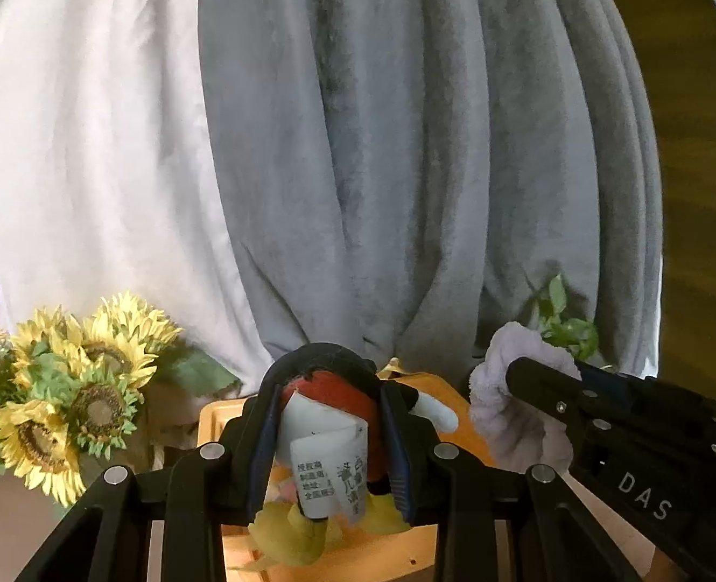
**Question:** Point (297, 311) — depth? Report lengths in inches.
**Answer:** 15.9

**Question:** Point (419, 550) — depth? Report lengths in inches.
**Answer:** 10.4

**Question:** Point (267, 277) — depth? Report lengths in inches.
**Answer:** 16.9

